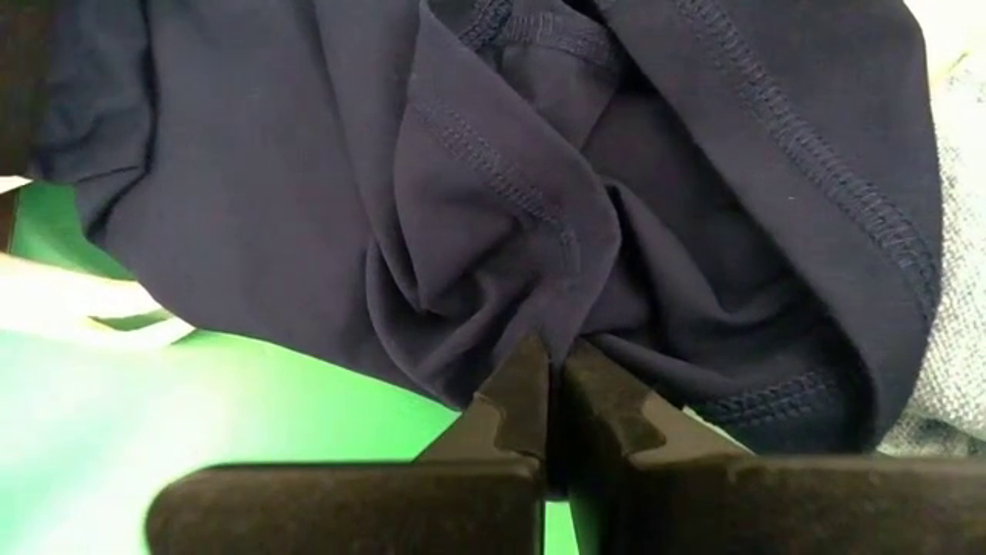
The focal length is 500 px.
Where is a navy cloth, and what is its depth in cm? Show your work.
Position in the image: (398, 182)
Endpoints: (85, 225), (939, 225)
Size in pixels = 939 - 85 = 854 px
Physical size ≈ 21.3 cm
Distance from the camera = focal length · physical size / size in pixels = 500 · 21.3 / 854 = 12.5 cm
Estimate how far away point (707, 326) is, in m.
0.103
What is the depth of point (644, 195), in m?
0.111
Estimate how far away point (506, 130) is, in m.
0.106
